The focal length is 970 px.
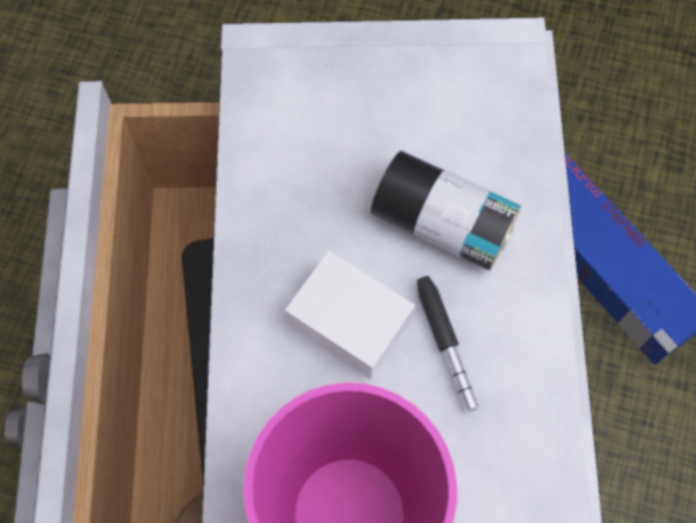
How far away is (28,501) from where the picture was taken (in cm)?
56.5

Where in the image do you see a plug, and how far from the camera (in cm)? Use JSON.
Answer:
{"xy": [445, 339], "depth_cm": 43.5}

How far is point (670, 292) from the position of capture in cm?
71.3

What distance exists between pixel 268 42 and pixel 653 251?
1.187 ft

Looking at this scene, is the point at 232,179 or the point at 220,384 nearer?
the point at 220,384

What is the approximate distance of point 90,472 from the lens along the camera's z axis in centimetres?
46.1

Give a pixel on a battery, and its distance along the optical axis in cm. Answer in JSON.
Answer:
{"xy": [444, 209], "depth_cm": 43.4}

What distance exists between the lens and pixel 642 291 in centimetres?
71.4

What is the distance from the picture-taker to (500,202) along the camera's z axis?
17.16 inches

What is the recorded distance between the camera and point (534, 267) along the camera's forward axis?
1.502 ft

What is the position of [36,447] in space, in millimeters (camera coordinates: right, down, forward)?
(-187, 112, 576)

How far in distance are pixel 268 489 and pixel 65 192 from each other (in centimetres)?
34.2

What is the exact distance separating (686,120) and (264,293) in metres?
0.49

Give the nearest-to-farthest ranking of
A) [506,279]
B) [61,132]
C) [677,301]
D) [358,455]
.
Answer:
[358,455] < [506,279] < [677,301] < [61,132]

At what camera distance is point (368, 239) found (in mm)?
463

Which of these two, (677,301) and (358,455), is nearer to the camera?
(358,455)

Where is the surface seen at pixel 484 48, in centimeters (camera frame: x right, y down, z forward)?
(6.9, -10.9, 50.0)

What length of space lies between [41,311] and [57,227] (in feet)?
0.19

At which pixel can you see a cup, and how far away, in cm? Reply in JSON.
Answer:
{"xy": [350, 474], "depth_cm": 42.0}

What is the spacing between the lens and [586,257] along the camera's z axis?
2.371 ft

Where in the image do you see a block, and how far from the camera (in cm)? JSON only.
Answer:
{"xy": [350, 314], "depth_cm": 42.6}
